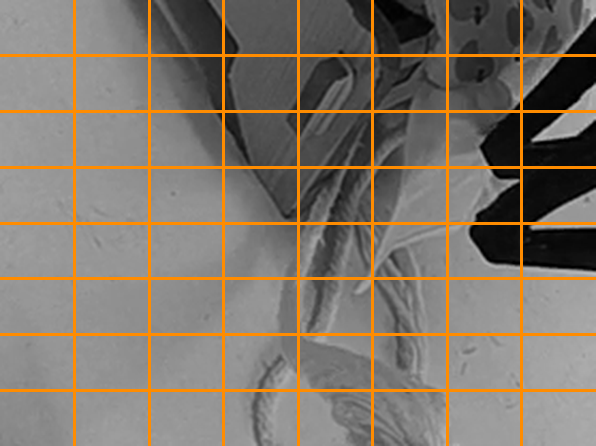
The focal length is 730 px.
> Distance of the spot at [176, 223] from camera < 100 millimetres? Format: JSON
{"estimate": false}
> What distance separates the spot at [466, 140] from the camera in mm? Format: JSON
{"estimate_mm": 264}
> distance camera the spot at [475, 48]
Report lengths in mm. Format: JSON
{"estimate_mm": 238}
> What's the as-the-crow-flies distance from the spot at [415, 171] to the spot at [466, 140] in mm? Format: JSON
{"estimate_mm": 23}
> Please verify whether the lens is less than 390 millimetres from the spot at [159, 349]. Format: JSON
{"estimate": true}
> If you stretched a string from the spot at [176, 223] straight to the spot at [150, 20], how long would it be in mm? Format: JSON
{"estimate_mm": 108}
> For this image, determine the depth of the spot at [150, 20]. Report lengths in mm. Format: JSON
{"estimate_mm": 340}
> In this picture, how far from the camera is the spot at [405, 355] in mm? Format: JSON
{"estimate_mm": 301}
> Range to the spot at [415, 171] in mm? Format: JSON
{"estimate_mm": 271}
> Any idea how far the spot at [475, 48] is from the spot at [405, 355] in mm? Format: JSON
{"estimate_mm": 133}
